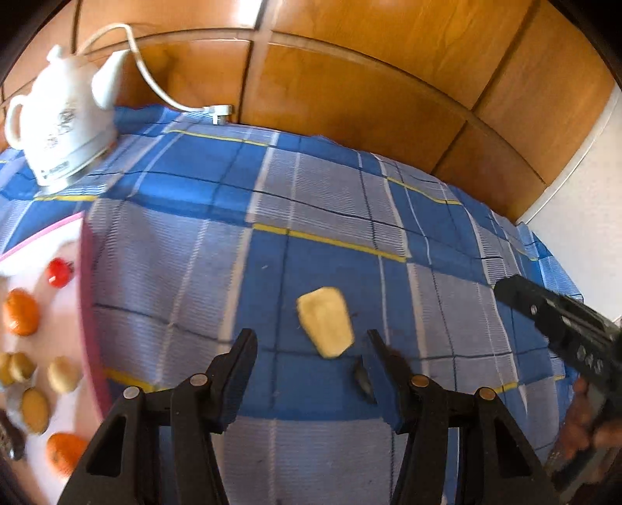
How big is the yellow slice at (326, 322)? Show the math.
Real size ≈ 4.7 cm
Opposite edges: (314, 291), (340, 355)
Size in the image = √((340 − 314)² + (355 − 291)²) = 69 px
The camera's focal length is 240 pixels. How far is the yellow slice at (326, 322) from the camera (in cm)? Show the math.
Distance = focal length × real size ÷ size in the image = 240 × 4.7 ÷ 69 = 16.3 cm
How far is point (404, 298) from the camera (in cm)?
22.2
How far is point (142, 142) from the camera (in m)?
0.243
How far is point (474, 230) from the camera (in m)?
0.325
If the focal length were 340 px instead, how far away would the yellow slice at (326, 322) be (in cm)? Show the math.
Distance = focal length × real size ÷ size in the image = 340 × 4.7 ÷ 69 = 23.2 cm
